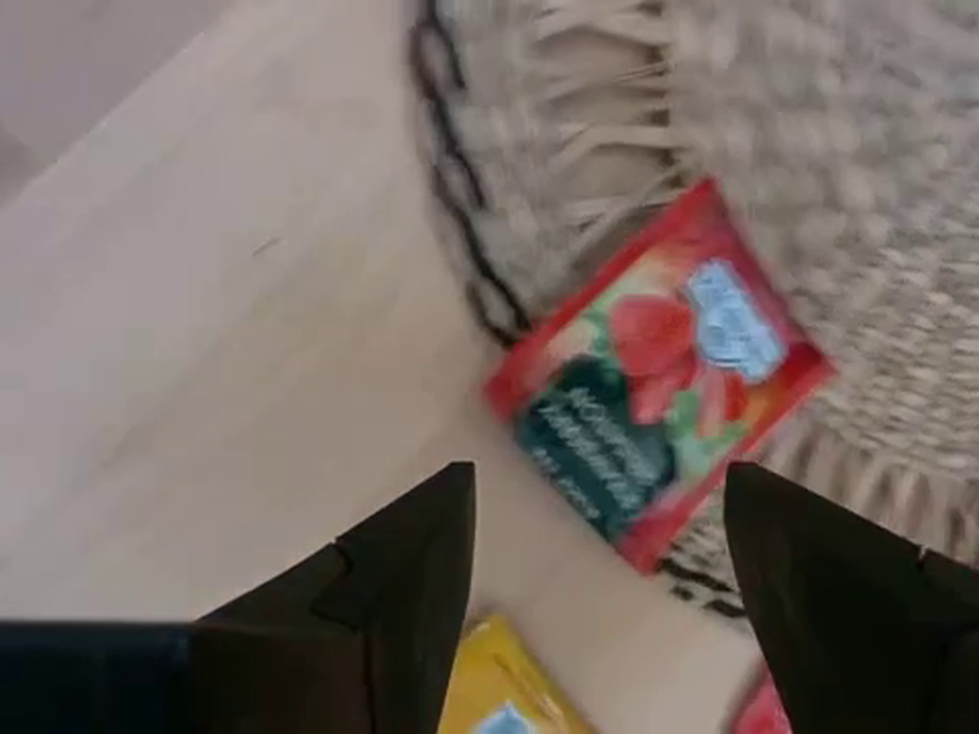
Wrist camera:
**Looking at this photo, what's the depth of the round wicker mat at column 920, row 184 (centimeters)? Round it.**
Roughly 18cm.

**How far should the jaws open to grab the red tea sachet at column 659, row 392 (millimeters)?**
Looks like 72mm.

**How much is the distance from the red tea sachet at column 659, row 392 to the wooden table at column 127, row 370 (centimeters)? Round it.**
Just about 11cm.

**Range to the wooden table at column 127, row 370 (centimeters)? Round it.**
Roughly 13cm from the viewpoint.

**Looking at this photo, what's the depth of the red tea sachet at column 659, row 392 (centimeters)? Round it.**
16cm.

